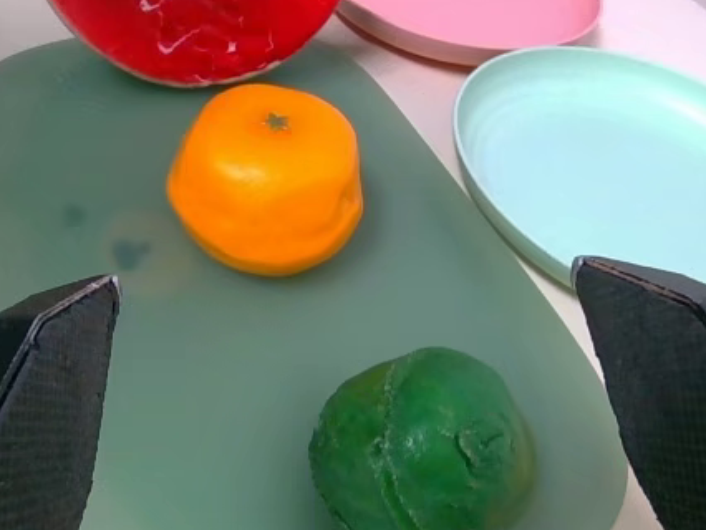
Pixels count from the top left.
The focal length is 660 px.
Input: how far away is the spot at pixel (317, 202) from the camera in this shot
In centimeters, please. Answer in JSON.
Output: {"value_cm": 22.5}
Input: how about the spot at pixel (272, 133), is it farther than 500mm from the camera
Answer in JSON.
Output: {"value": false}
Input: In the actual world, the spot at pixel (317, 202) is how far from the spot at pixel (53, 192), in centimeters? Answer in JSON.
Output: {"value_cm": 11.7}
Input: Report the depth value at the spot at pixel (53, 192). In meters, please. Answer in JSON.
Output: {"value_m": 0.259}
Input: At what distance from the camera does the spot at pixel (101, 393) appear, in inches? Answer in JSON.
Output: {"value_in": 3.5}
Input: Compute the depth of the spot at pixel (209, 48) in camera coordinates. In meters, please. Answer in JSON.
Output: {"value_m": 0.306}
